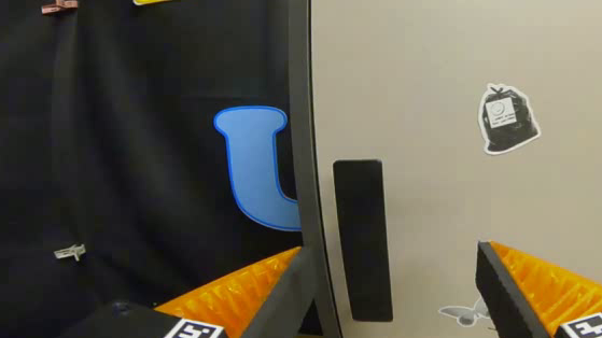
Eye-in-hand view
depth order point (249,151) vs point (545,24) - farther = Point (249,151)
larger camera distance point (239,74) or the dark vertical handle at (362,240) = Point (239,74)
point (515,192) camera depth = 208 mm
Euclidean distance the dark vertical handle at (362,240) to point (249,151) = 497 mm
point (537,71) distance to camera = 185 mm
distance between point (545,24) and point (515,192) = 137 mm
